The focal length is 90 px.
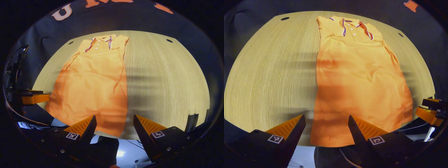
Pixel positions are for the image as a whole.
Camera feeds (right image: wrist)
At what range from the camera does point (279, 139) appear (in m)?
0.057

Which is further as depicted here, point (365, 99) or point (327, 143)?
point (365, 99)

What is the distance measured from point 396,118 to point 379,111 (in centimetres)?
7.8

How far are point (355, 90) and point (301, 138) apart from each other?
0.568 feet

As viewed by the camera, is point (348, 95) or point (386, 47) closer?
point (348, 95)

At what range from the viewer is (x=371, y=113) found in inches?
7.39

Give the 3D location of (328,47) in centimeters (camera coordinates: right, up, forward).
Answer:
(-2.2, 12.5, 24.4)

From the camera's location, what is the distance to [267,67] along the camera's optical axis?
19.0cm

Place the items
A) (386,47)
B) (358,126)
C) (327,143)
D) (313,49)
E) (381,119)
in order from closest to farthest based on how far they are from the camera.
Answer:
(358,126)
(327,143)
(381,119)
(313,49)
(386,47)

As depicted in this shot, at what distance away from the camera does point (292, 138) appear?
7.4cm

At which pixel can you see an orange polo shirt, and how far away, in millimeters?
(358, 82), 210 millimeters

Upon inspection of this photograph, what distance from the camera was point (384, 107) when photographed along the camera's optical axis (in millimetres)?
198

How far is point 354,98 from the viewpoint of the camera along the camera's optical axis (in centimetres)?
19.4

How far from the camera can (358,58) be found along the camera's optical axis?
243 mm

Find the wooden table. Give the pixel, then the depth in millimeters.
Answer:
[272, 71], 189 millimeters

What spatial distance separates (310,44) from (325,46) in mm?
49

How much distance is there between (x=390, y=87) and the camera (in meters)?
0.220

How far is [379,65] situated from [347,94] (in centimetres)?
15.3

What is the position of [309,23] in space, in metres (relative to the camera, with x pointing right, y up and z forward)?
(-0.114, 0.322, 0.307)
